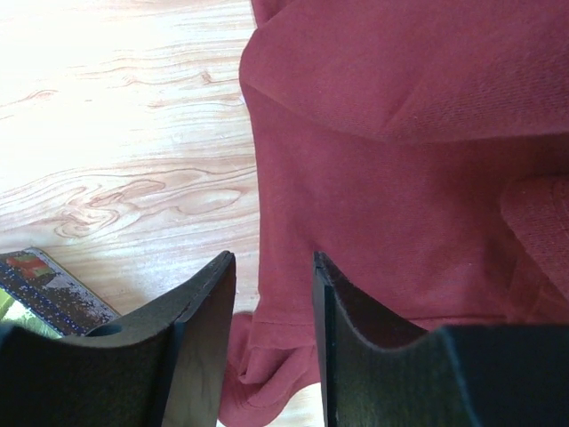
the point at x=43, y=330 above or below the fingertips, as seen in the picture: below
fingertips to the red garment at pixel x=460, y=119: 82 millimetres
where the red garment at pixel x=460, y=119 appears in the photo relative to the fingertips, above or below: above
